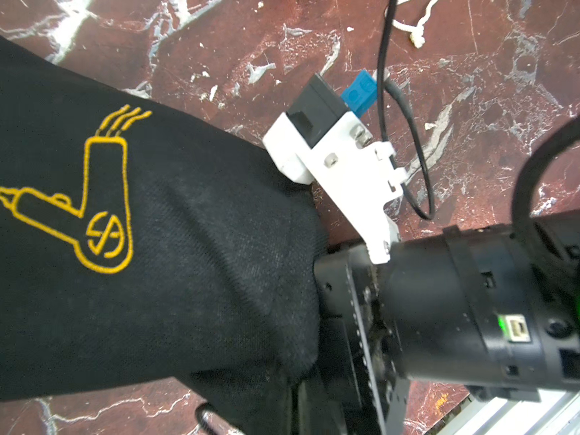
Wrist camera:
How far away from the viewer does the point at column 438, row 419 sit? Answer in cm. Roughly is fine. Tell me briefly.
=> 20 cm or so.
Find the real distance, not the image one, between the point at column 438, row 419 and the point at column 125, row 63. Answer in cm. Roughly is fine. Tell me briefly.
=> roughly 36 cm
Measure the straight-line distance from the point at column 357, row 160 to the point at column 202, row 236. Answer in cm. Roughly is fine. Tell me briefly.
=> Roughly 7 cm in a straight line.
